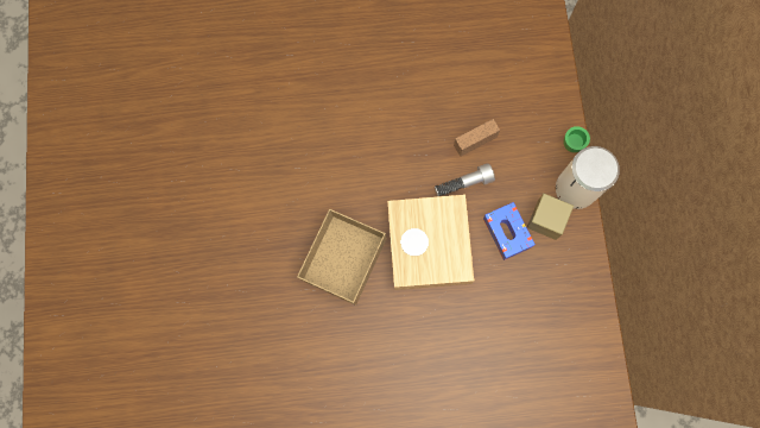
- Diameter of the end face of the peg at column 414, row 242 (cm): 4.1
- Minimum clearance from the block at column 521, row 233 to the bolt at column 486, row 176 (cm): 4.4
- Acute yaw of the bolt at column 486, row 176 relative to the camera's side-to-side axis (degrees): 19
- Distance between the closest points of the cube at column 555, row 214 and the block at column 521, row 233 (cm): 0.6
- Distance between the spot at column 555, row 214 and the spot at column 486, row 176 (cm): 12.0
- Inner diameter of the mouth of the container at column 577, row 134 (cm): 2.9
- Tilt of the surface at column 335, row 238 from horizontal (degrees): 0
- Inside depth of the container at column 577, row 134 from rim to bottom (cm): 1.8
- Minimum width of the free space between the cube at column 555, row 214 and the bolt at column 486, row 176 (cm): 7.4
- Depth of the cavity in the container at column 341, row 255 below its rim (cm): 4.8
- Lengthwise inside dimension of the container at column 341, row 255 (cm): 11.1
